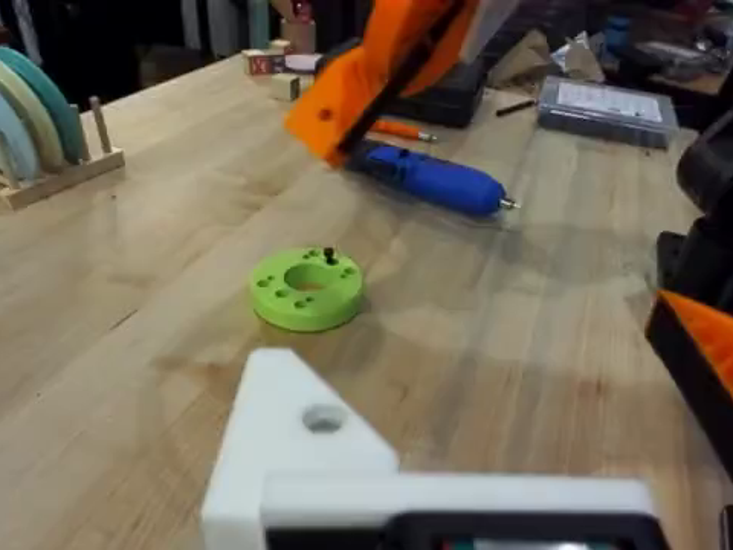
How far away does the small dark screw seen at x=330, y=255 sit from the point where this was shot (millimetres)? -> 458
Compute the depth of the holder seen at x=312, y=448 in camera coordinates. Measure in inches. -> 4.5
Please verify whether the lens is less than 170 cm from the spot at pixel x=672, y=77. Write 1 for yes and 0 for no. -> 1
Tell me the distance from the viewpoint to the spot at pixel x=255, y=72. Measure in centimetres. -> 91.4
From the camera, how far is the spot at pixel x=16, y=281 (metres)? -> 0.446
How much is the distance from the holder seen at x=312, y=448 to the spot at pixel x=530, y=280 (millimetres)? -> 410
